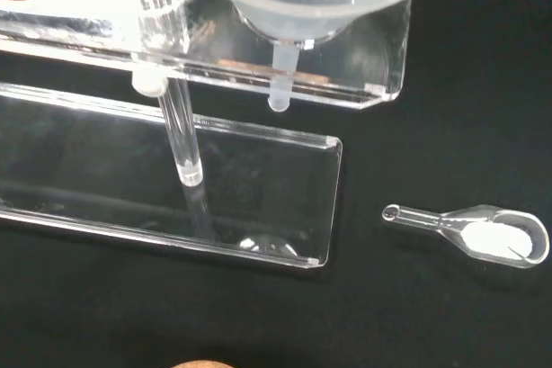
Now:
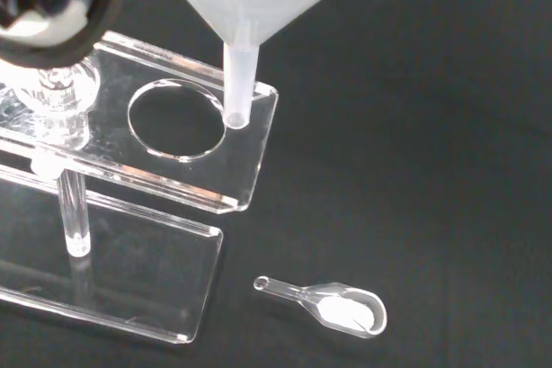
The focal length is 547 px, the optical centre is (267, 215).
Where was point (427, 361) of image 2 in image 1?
out of view
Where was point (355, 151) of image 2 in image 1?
[492, 42]
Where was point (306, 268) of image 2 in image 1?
[442, 191]
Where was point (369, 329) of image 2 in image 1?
[528, 257]
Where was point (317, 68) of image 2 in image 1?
out of view
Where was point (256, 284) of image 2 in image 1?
[385, 214]
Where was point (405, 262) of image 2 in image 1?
out of view
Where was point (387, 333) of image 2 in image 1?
[549, 259]
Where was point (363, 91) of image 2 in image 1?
out of view
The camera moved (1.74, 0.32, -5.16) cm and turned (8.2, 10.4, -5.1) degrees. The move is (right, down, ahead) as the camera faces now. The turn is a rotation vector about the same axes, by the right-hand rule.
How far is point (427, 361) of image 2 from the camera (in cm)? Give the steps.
Same point in image 1: out of view, so can't triangulate
Depth ≈ 43.3 cm
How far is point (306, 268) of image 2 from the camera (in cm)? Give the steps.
Same point in image 1: (442, 191)
Lens distortion: small
Without the rotation = (442, 191) rotated by (-8.2, -10.4, 5.1) degrees = (336, 280)
Disparity in x = 336 - 306 = 30 px
Pixels from centre = 336 - 267 = 69 px
Depth = (focal length · move right - pixels from centre · move ahead) / disparity = (547 · 1.74 - 69 · (-5.16)) / 30 = (951.78 - (-356.04)) / 30 = 1307.82 / 30 = 43.6 cm
